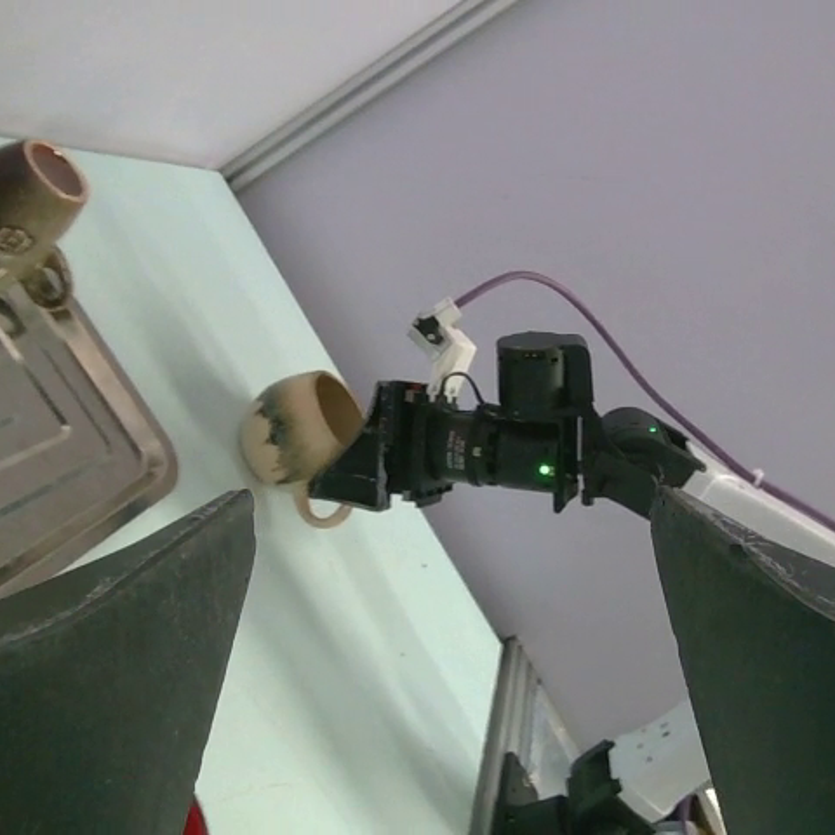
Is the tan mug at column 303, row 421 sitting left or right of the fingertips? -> left
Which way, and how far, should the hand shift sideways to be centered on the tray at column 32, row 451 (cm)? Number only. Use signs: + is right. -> -24.7
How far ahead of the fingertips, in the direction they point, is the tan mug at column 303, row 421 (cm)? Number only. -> 27.0
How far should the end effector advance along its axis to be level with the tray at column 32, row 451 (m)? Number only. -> 0.156
